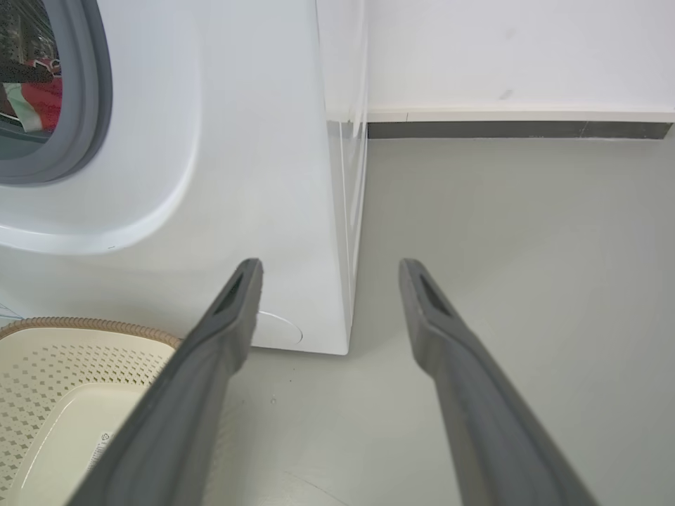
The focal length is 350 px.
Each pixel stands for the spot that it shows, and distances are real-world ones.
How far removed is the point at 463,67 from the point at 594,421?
682mm

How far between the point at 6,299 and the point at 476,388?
2.233 ft

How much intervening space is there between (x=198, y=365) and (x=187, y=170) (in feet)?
0.717

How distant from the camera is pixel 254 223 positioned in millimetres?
289

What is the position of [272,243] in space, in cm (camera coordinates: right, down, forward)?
(-5.9, -0.9, 30.7)

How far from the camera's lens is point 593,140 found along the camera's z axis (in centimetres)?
80.1

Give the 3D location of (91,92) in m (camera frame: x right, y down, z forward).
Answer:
(-0.174, -0.113, 0.229)

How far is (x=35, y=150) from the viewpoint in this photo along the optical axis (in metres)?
0.289

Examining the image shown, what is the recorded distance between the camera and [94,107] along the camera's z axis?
0.238 m

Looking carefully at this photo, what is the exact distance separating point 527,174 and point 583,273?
0.872ft

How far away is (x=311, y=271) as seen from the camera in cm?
33.5

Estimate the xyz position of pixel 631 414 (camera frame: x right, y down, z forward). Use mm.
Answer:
(374, 206, 433)

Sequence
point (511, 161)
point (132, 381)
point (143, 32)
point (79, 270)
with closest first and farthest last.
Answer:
point (143, 32) → point (79, 270) → point (132, 381) → point (511, 161)

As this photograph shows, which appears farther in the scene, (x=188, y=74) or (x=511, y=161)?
(x=511, y=161)

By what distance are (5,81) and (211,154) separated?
32.6 cm

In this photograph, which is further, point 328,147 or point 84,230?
point 84,230

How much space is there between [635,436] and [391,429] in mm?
298

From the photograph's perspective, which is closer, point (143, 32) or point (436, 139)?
point (143, 32)

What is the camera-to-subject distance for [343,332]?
434 millimetres

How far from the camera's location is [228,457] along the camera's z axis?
43.8cm

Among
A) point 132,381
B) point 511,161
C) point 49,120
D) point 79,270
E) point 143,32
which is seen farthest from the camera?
point 511,161

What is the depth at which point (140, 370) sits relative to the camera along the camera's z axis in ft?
1.517

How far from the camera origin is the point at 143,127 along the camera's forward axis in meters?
0.250
